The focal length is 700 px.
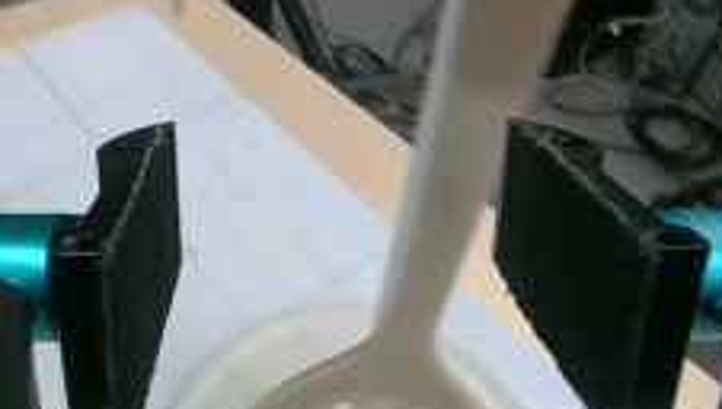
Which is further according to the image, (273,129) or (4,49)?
(4,49)

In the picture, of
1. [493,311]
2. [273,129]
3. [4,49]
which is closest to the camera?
[493,311]

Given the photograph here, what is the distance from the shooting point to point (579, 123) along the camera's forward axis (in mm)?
1700

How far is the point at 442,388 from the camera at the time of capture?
275 mm

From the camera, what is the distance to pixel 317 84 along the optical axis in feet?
2.067

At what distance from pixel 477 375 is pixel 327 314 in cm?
9.2

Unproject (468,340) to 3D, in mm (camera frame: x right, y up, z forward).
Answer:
(64, -82, 446)

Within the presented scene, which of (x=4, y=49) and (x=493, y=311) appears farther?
(x=4, y=49)

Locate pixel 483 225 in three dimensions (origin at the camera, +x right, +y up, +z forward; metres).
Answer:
(0.086, -0.014, 0.517)

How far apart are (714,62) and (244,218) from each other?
1.713 metres

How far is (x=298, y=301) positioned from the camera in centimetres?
45.2

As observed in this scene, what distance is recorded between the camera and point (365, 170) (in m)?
0.553

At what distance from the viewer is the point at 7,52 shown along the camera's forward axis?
60.5cm

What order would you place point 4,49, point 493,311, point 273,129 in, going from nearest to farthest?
point 493,311 < point 273,129 < point 4,49

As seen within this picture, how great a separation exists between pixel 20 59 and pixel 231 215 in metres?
0.285

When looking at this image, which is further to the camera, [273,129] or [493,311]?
[273,129]

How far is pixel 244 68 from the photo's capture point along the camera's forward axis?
63.8cm

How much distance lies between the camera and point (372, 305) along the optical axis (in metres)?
0.455

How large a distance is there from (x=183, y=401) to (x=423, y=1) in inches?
71.04

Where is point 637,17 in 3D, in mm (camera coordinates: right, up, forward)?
(668, 461, 1766)

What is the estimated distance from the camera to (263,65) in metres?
0.643

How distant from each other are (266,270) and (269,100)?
0.194 metres

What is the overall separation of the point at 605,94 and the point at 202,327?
61.63 inches
